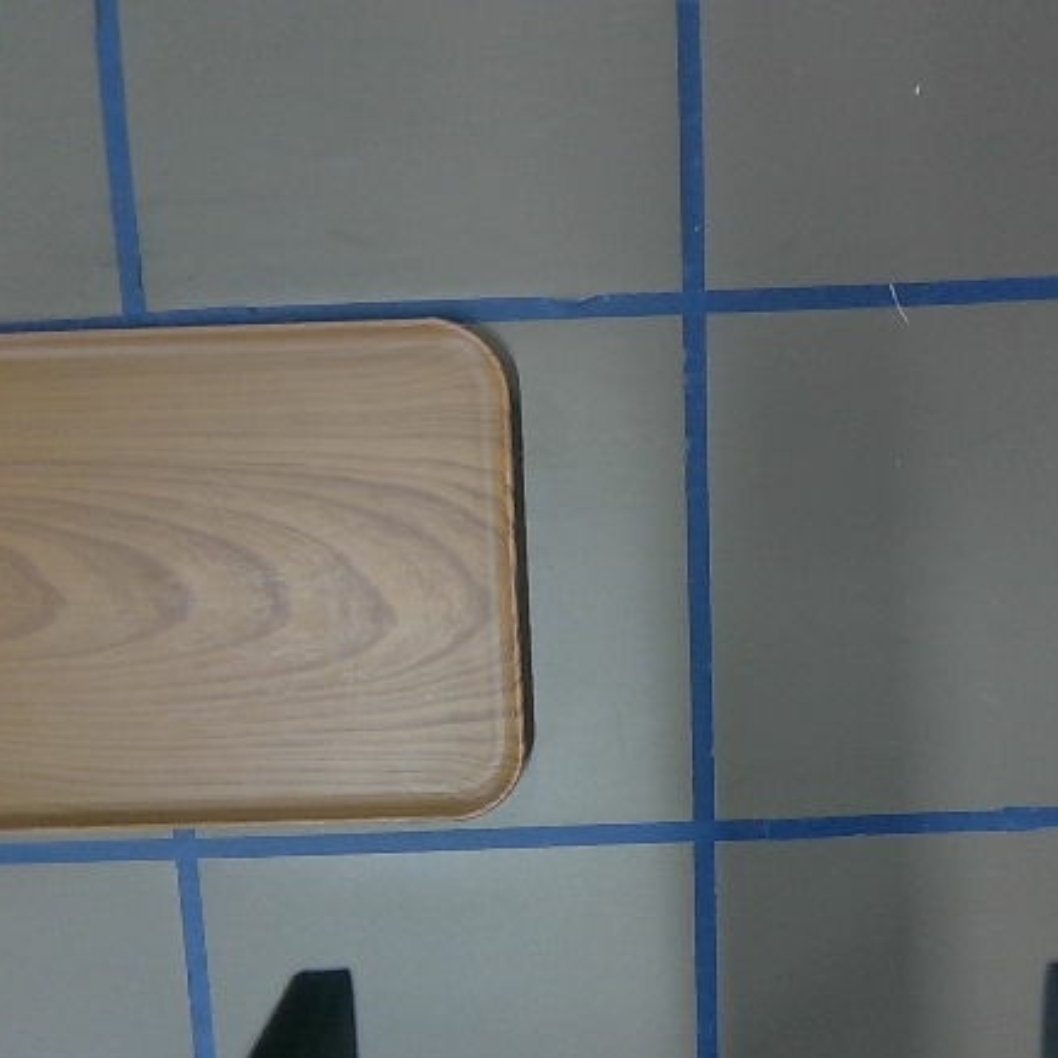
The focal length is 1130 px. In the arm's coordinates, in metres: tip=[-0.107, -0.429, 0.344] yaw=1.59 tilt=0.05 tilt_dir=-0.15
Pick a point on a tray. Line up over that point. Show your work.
Tray: pixel (169, 574)
Spot straight below the gripper: (637, 599)
Gap right in the picture ≈ -0.210 m
Gap up in the picture ≈ 0.014 m
Picture right, in the arm's axes = (cos(yaw), sin(yaw)) = (cos(1.59), sin(1.59)) = (-0.019, 1.000)
Picture up, in the arm's axes = (-sin(yaw), cos(yaw)) = (-1.000, -0.019)
Move = gap right × picture right + gap up × picture up = -0.210 × (-0.019, 1.000) + 0.014 × (-1.000, -0.019) = (-0.010, -0.210) m
Goal = tip + move = (-0.107, -0.429) + (-0.010, -0.210) = (-0.117, -0.639) m
Length of the move = √((-0.010)² + (-0.210)²) = 0.210 m
Already lined up (within 0.02 m)? 0.210 ≥ 0.02, so no
